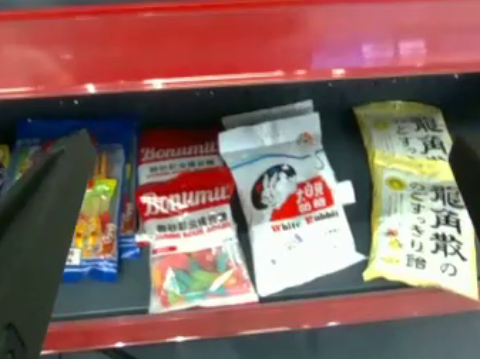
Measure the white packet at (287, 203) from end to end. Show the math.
Physical size: about 20.9 cm
Endpoints: (262, 122), (312, 280)
Size in pixels = sqrt((312 - 262)^2 + (280 - 122)^2) = 166 px
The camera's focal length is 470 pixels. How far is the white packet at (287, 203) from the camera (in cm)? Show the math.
Distance = focal length * physical size / size in pixels = 470 * 20.9 / 166 = 59.2 cm
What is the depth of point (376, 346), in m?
0.906
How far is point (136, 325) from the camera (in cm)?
54.8
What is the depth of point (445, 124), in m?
0.694
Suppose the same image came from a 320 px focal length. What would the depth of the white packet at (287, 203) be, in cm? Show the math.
Distance = focal length * physical size / size in pixels = 320 * 20.9 / 166 = 40.3 cm
